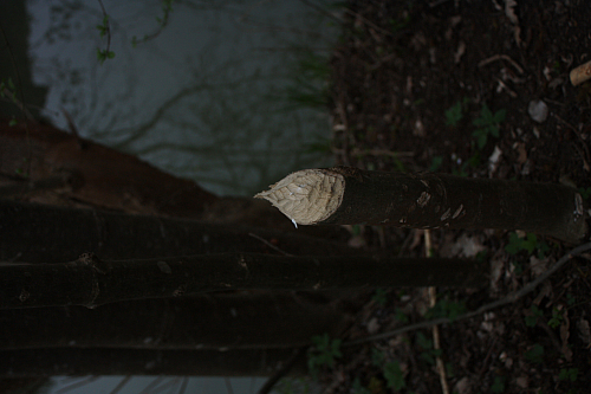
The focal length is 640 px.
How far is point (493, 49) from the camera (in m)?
1.31
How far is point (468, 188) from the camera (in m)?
0.93
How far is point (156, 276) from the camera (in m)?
0.89
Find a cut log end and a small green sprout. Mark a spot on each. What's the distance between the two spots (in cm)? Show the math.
Cut log end: pixel (307, 195), depth ≈ 81.0 cm
Small green sprout: pixel (487, 124), depth ≈ 128.9 cm
Offset in the image plane ≈ 39.9 cm
Depth offset = 128.9 - 81.0 = 47.9 cm
Straight-line distance = √(offset in the image plane² + depth offset²) = √(39.9² + 47.9²) = 62.3 cm
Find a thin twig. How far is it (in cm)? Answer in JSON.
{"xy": [499, 58], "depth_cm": 129.5}
